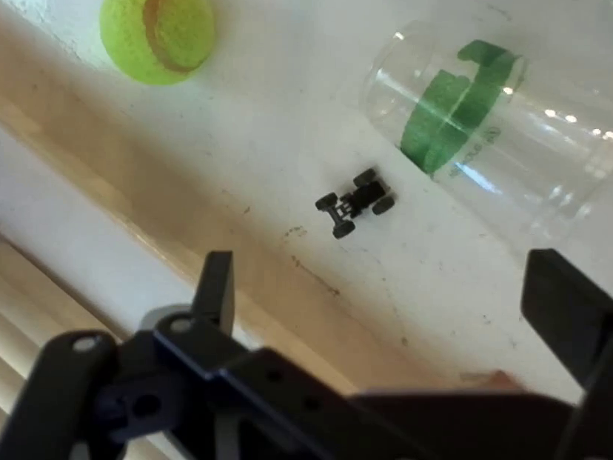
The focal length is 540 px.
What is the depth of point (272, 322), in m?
0.351
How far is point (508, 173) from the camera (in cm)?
28.1
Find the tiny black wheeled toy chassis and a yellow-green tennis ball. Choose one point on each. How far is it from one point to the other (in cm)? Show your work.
Tiny black wheeled toy chassis: at (357, 202), depth ≈ 30.3 cm
Yellow-green tennis ball: at (158, 26), depth ≈ 27.9 cm
Offset across the image ≈ 13.9 cm
Depth offset = 30.3 − 27.9 = 2.4 cm
Total distance = √(offset across the image² + depth offset²) = √(13.9² + 2.4²) = 14.1 cm
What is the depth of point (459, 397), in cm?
9.6
